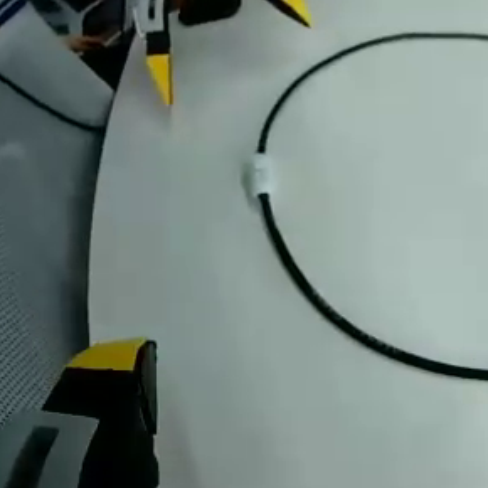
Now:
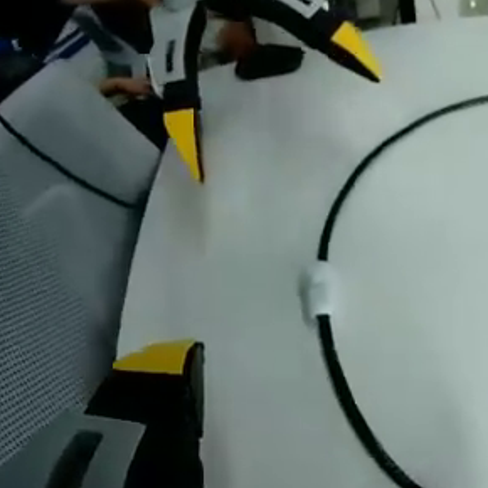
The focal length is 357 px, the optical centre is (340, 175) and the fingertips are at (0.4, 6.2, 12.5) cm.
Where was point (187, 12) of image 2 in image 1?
out of view
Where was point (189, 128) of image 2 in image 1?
[165, 68]
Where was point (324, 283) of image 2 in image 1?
[264, 169]
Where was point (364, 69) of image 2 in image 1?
[298, 17]
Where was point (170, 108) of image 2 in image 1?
[151, 52]
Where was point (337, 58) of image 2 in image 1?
[280, 9]
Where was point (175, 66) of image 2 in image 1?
[156, 18]
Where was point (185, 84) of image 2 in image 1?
[162, 34]
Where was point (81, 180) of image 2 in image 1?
[51, 109]
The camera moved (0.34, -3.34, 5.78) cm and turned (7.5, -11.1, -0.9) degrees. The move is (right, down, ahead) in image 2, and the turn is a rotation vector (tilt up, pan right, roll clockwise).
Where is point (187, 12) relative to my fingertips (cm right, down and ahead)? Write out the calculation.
In image 1: out of view, so can't triangulate
Depth ≈ 21.8 cm
Right of the camera ≈ -10.9 cm
Down from the camera ≈ -11.6 cm
From the fingertips = (right, down, depth) - fingertips = (-10.9, -11.6, 21.8) - (0.4, 6.2, 12.5) = (-11.3, -17.8, 9.3) cm
Is that point where the fingertips would close? no
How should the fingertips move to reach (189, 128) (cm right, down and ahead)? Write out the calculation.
In image 1: (165, 68)
Lens distortion: too large to triangulate
Depth ≈ 20.8 cm
Right of the camera ≈ -9.5 cm
Down from the camera ≈ -2.9 cm
From the fingertips = (right, down, depth) - fingertips = (-9.5, -2.9, 20.8) - (0.4, 6.2, 12.5) = (-9.9, -9.1, 8.3) cm
Is that point where the fingertips would close? no
